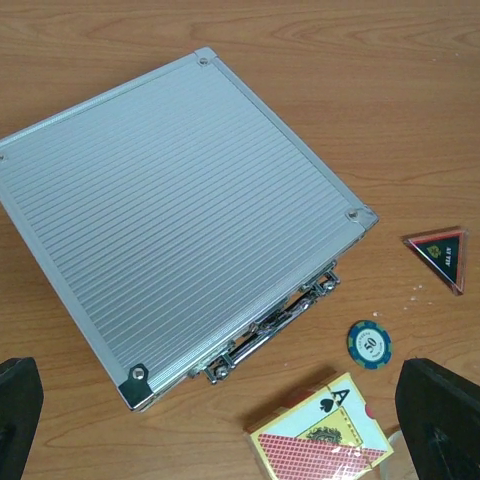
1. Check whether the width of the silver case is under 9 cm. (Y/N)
N
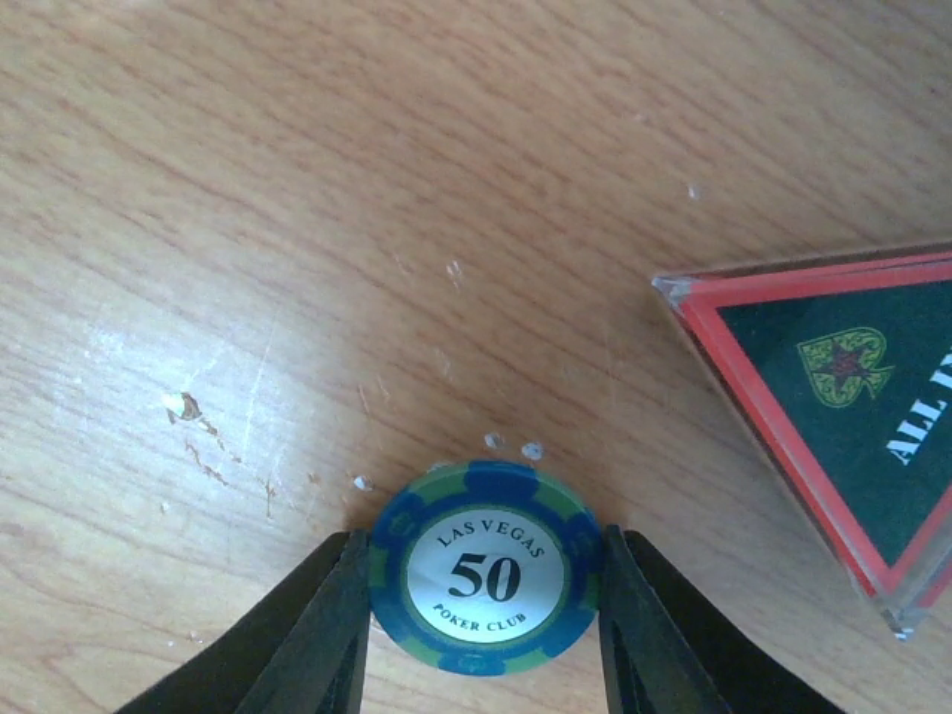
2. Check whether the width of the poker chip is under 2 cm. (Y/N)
N
